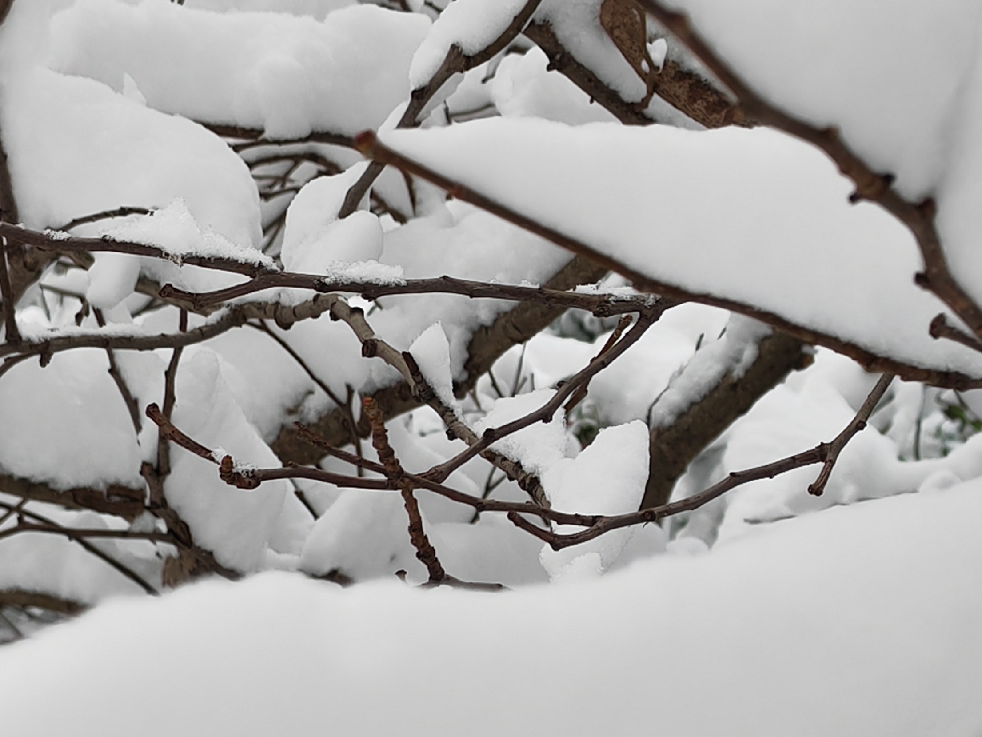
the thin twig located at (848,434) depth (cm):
56
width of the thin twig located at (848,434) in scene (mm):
4
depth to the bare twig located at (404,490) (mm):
595
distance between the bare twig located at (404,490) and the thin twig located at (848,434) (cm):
16
